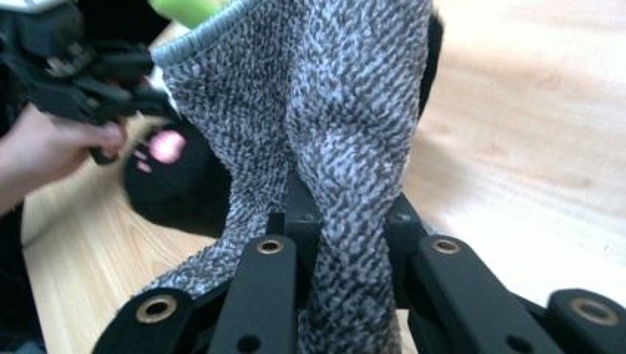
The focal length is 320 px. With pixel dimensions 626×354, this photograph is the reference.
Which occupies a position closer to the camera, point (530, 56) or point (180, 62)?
point (180, 62)

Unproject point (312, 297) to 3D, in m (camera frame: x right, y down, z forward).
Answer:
(0.000, 0.029, 0.078)

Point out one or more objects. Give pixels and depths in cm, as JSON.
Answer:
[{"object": "grey knitted sock", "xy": [332, 111], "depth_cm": 8.1}]

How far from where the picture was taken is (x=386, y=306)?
74 mm

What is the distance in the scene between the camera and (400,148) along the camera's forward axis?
8.2 centimetres

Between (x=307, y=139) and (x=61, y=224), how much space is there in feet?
1.396

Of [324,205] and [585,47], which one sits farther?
[585,47]

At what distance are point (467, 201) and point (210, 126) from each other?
165 millimetres

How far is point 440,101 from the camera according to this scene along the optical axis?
0.784 ft

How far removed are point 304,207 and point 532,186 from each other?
0.549 ft

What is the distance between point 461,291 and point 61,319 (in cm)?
38.3

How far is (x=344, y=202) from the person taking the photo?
7.7 centimetres

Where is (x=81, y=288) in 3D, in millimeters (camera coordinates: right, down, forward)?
(-226, 110, 313)

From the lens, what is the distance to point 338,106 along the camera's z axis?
80 mm

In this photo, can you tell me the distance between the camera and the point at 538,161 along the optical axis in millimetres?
192

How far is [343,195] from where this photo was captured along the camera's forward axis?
77 millimetres

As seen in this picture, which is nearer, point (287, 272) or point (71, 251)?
point (287, 272)

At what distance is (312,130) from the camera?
8.5 cm
